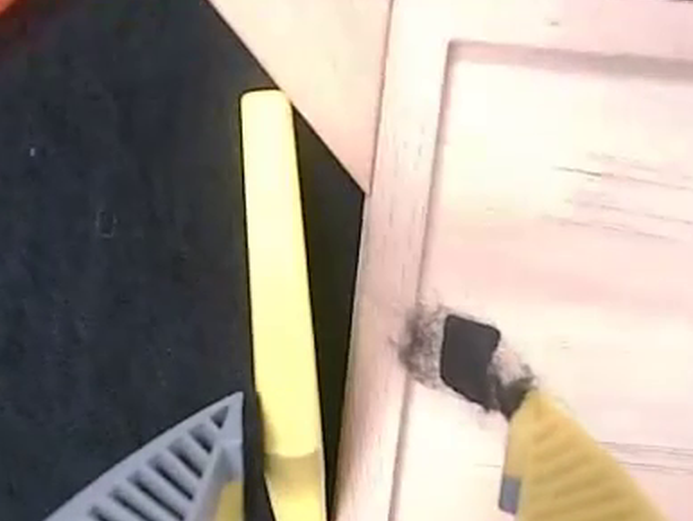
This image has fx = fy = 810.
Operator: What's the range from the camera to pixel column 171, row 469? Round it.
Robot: 11 cm.
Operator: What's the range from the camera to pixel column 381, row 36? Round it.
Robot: 14 cm.
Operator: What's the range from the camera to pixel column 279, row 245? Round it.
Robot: 13 cm.
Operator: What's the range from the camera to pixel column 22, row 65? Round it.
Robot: 14 cm.
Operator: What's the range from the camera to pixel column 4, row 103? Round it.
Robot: 14 cm.
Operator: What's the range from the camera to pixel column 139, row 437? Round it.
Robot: 15 cm.
